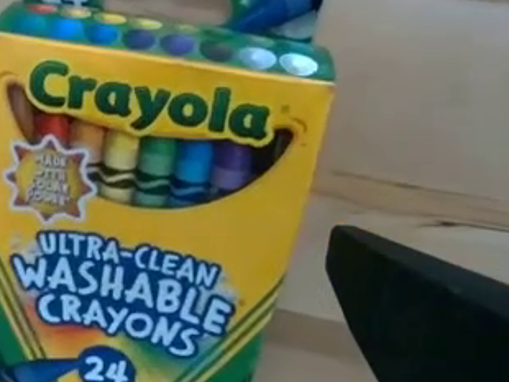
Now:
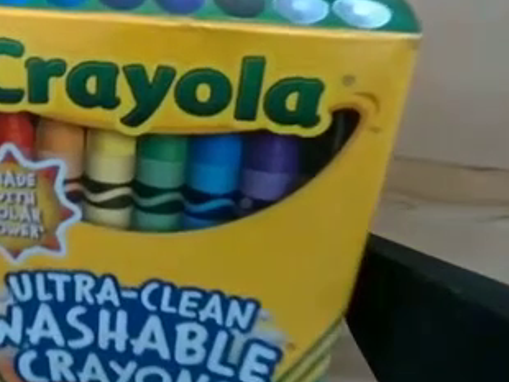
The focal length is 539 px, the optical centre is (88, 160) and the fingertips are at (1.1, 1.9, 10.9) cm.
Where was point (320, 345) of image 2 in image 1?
[265, 302]
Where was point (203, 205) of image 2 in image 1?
[184, 190]
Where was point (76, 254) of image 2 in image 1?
[90, 220]
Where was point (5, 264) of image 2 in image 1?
[38, 224]
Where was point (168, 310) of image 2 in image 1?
[154, 268]
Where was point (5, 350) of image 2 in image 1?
[30, 292]
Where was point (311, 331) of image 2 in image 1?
[257, 291]
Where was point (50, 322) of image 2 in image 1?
[66, 272]
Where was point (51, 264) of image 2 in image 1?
[72, 227]
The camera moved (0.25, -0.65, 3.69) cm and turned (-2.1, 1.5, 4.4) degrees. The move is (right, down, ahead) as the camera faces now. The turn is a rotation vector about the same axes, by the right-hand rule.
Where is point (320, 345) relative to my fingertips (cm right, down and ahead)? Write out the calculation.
Match in image 1: (265, 302)
Lens distortion: small
Without the rotation = (265, 302) rotated by (2.1, -1.5, -4.4) degrees = (258, 267)
Disparity in y = 267 - 345 = -78 px
Pixels from centre = 267 - 160 = 107 px
Depth = (focal length * move down - pixels from centre * move ahead) / disparity = (539 * (-0.65) - 107 * 3.69) / (-78) = (-350.35 - 394.83) / (-78) = -745.18 / (-78) = 9.6 cm
Right of the camera = (x - centre x) * depth / focal length = (320 - 88) * 9.6 / 539 = 4.1 cm
Down from the camera = (y - centre y) * depth / focal length = (345 - 160) * 9.6 / 539 = 3.3 cm
From the fingertips = (right, down, depth) - fingertips = (4.1, 3.3, 9.6) - (1.1, 1.9, 10.9) = (3.0, 1.4, -1.3) cm
Would the fingertips close on that exact spot? maybe
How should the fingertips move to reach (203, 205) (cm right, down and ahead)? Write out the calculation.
Match in image 1: (184, 190)
Lens distortion: small
Without the rotation = (184, 190) rotated by (2.1, -1.5, -4.4) degrees = (171, 163)
Disparity in y = 163 - 205 = -42 px
Pixels from centre = 163 - 160 = 3 px
Depth = (focal length * move down - pixels from centre * move ahead) / disparity = (539 * (-0.65) - 3 * 3.69) / (-42) = (-350.35 - 11.07) / (-42) = -361.42 / (-42) = 8.6 cm
Right of the camera = (x - centre x) * depth / focal length = (203 - 88) * 8.6 / 539 = 1.8 cm
Down from the camera = (y - centre y) * depth / focal length = (205 - 160) * 8.6 / 539 = 0.7 cm
From the fingertips = (right, down, depth) - fingertips = (1.8, 0.7, 8.6) - (1.1, 1.9, 10.9) = (0.7, -1.2, -2.3) cm
Would the fingertips close on that exact spot? no
